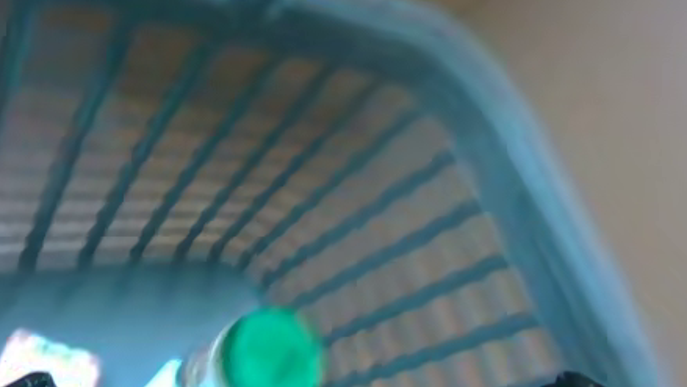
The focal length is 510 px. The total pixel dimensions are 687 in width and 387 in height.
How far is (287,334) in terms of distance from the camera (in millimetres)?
323

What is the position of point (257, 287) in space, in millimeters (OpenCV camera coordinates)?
(-72, 78, 416)

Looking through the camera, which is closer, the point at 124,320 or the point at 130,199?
the point at 130,199

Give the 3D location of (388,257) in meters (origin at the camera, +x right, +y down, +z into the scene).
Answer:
(0.030, 0.043, 0.341)

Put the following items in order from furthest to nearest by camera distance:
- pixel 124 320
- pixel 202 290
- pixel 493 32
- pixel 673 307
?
pixel 493 32 → pixel 673 307 → pixel 202 290 → pixel 124 320

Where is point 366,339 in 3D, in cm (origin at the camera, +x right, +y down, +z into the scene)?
(1.6, 10.0, 34.8)

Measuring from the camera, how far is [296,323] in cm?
33.1

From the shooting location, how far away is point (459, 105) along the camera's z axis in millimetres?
299

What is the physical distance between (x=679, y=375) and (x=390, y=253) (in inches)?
13.57

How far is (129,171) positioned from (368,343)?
0.192 m

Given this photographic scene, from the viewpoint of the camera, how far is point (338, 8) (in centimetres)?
23.4

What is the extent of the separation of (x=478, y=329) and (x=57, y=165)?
246mm

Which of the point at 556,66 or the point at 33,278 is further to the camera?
the point at 556,66

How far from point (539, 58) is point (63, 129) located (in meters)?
0.490

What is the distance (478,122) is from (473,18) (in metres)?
0.366

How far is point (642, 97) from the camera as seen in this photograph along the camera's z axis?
1.633 feet

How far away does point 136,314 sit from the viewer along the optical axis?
35.0 cm

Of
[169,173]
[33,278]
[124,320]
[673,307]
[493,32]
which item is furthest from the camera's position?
[493,32]

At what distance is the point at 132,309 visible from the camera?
0.349 meters

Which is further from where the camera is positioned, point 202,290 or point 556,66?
point 556,66

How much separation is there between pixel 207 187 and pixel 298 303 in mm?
126

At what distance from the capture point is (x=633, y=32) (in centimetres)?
50.0

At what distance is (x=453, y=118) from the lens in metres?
0.304
